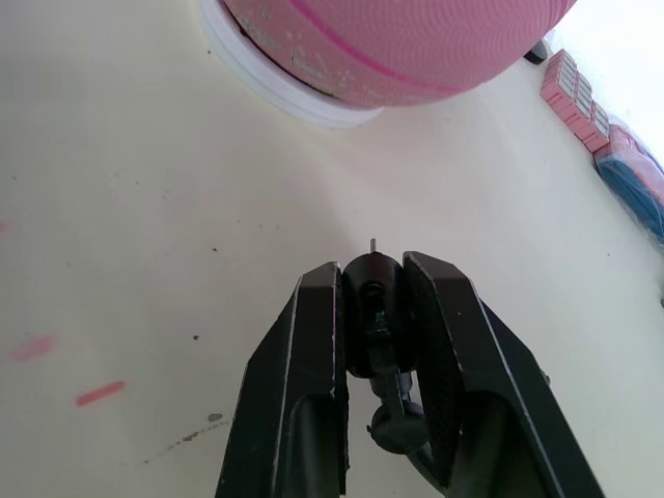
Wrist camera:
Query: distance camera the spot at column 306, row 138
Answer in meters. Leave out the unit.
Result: 0.189
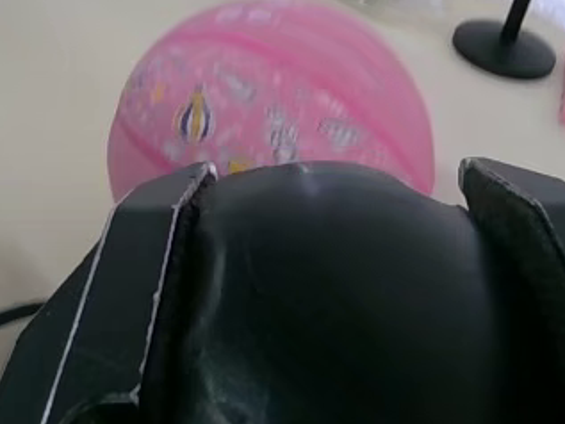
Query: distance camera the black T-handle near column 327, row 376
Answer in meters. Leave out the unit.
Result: 0.064
